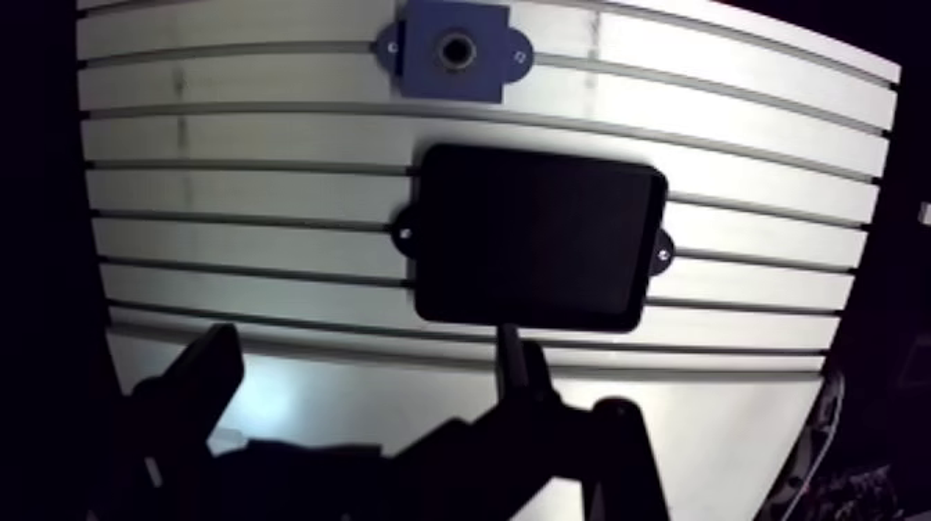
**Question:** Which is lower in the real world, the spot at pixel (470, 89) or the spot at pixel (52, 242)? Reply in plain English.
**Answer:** Of the spot at pixel (470, 89) and the spot at pixel (52, 242), the spot at pixel (470, 89) is lower.

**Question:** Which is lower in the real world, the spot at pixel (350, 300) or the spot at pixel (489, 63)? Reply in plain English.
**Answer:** Of the spot at pixel (350, 300) and the spot at pixel (489, 63), the spot at pixel (350, 300) is lower.

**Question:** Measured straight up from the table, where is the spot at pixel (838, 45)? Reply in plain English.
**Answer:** Measured up from the table, the spot at pixel (838, 45) is at 0.0 cm.

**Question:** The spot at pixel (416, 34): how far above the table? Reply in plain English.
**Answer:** The spot at pixel (416, 34) is 2.5 cm above the table.

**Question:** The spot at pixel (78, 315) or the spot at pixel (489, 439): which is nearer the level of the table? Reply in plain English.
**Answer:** The one that's lower is the spot at pixel (78, 315).

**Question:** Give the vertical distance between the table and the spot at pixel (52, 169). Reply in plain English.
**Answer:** Relative to the table, the height of the spot at pixel (52, 169) is 3.5 cm.

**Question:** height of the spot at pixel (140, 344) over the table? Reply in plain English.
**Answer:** Relative to the table, the height of the spot at pixel (140, 344) is 1.6 cm.

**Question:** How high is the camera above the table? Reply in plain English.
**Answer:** The camera is 42.1 cm above the table.

